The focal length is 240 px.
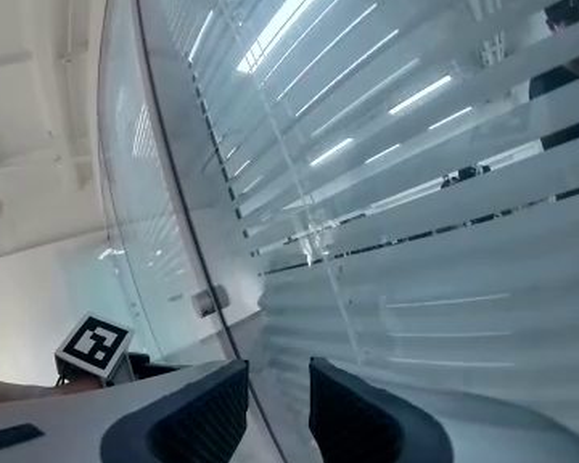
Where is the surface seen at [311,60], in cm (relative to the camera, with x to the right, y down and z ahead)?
(1.5, -11.6, 14.6)

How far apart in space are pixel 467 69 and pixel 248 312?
281 millimetres

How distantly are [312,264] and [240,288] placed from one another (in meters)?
0.119

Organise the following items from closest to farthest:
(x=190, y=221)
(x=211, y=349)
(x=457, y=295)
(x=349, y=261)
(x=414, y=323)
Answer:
1. (x=457, y=295)
2. (x=414, y=323)
3. (x=349, y=261)
4. (x=190, y=221)
5. (x=211, y=349)

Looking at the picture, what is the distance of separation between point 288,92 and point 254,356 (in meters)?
0.279

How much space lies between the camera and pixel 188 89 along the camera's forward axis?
0.275m

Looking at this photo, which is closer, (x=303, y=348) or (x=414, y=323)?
(x=414, y=323)

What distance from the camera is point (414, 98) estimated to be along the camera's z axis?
0.109 metres

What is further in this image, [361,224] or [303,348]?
[303,348]

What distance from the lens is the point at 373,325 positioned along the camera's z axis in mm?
156

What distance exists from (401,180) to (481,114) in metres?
0.052

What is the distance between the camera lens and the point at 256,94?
0.192m

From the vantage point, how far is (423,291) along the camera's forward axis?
0.416ft

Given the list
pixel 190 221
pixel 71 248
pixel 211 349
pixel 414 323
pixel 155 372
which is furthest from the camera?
pixel 71 248

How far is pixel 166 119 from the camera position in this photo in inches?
11.38

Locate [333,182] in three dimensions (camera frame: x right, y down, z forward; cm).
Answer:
(2.9, -3.3, 15.9)

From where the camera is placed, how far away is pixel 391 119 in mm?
121

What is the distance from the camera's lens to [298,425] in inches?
10.17

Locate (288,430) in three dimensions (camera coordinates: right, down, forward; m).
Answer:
(0.001, 0.259, 0.262)

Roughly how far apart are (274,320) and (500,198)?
22.2 centimetres

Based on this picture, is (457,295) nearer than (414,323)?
Yes

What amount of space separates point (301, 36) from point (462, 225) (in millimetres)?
159

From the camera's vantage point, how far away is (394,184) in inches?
5.04
